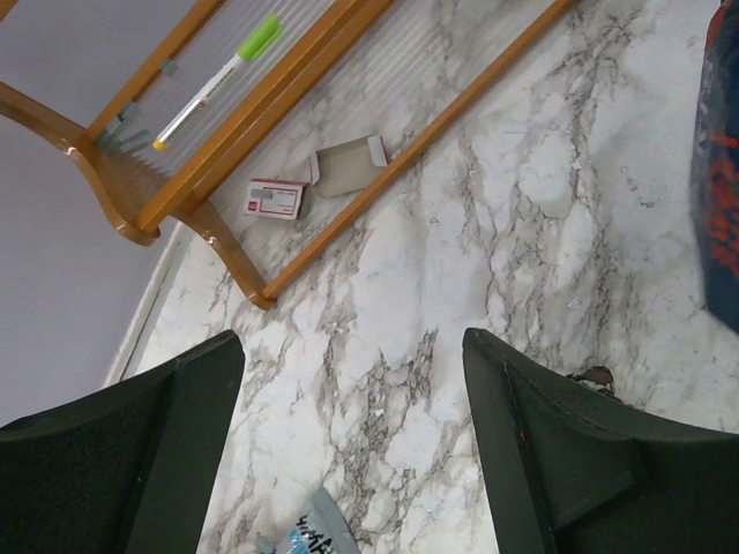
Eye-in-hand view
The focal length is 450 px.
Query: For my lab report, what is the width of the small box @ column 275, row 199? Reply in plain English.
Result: Edge to edge, the small box @ column 275, row 199 spans 3.9cm.
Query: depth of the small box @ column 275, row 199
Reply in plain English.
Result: The photo places the small box @ column 275, row 199 at a depth of 47.7cm.
